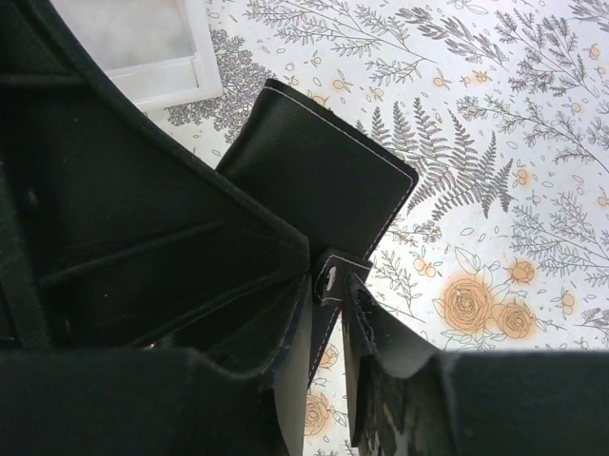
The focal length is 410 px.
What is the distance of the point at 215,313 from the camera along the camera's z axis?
131 millimetres

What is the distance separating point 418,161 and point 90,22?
0.27 m

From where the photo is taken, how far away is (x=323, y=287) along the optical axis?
0.14 m

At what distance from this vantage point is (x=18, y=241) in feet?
0.25

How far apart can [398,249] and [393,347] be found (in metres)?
0.23

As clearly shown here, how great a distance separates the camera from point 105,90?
8.7cm

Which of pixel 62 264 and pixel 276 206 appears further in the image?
pixel 276 206

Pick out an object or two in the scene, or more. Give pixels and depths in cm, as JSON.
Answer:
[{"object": "card holder", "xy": [322, 180], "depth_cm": 13.5}, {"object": "white tray", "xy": [193, 80], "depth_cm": 27.8}]

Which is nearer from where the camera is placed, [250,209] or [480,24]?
[250,209]

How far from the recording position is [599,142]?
1.161 feet

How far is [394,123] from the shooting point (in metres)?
0.33

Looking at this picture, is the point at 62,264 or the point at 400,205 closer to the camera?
the point at 62,264

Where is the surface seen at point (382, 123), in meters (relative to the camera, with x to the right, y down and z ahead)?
(0.063, -0.084, 0.330)

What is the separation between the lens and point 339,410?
0.28 metres

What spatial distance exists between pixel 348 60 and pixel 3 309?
0.32m

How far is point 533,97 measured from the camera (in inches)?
14.00

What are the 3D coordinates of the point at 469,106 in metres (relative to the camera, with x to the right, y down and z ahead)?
(0.142, -0.104, 0.344)

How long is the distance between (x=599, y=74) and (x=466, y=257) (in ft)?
0.77
